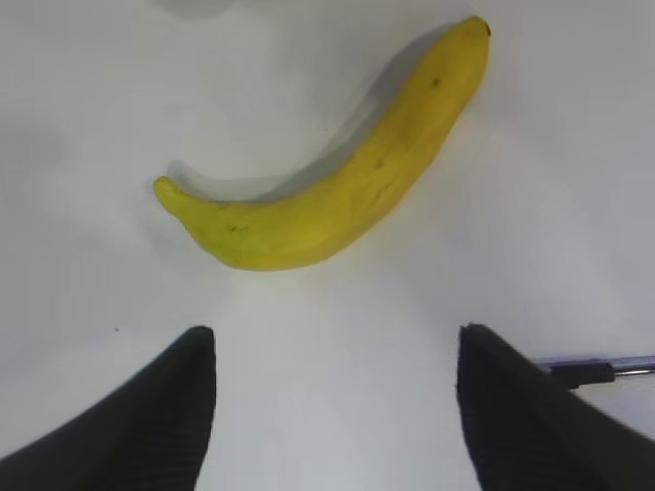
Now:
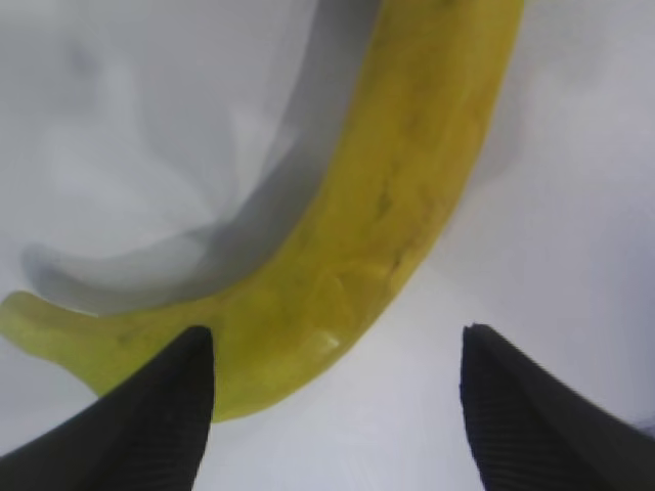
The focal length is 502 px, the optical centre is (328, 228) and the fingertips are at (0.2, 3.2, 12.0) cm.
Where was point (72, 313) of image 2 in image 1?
[192, 195]
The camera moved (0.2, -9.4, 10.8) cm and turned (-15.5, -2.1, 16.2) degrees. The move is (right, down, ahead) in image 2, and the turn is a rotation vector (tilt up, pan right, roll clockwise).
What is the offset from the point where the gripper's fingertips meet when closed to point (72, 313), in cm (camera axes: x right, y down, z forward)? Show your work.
Same point in image 1: (192, 195)
Lens distortion: small
Without the rotation = (192, 195) rotated by (15.5, 2.1, -16.2) degrees = (182, 95)
Parallax in y = 95 - 313 = -218 px
Pixels from centre = 95 - 228 = -133 px
Depth = (focal length * move down - pixels from centre * move ahead) / parallax = (502 * (-9.4) - (-133) * 10.8) / (-218) = (-4718.8 - (-1436.4)) / (-218) = -3282.4 / (-218) = 15.1 cm
Right of the camera = (x - centre x) * depth / focal length = (72 - 328) * 15.1 / 502 = -7.7 cm
Down from the camera = (y - centre y) * depth / focal length = (313 - 228) * 15.1 / 502 = 2.6 cm
From the fingertips = (right, down, depth) - fingertips = (-7.7, 2.6, 15.1) - (0.2, 3.2, 12.0) = (-7.9, -0.6, 3.1) cm
Between the fingers? no
